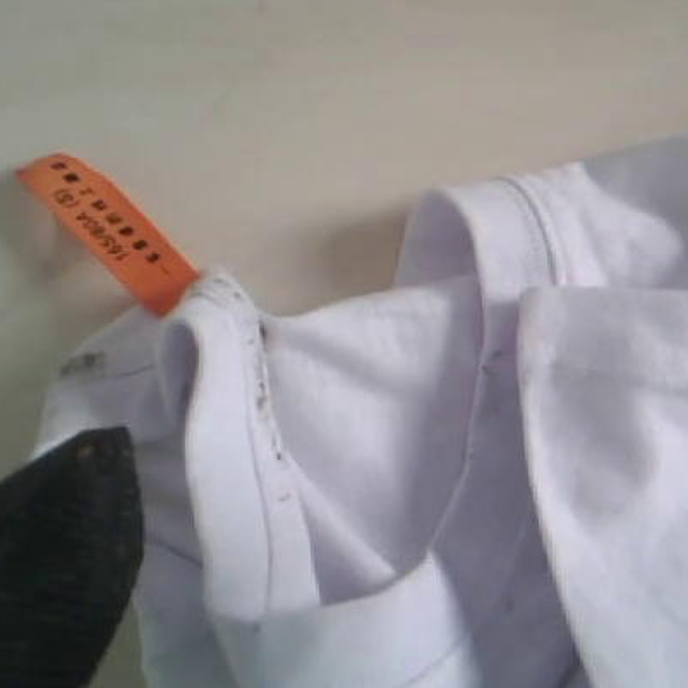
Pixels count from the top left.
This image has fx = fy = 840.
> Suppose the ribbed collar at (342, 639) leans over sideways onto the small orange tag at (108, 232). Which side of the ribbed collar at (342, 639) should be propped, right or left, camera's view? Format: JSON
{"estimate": "left"}
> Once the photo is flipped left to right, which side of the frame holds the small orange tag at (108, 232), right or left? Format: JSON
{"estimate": "right"}
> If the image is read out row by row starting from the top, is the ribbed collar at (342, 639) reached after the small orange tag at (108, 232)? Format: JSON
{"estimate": "yes"}
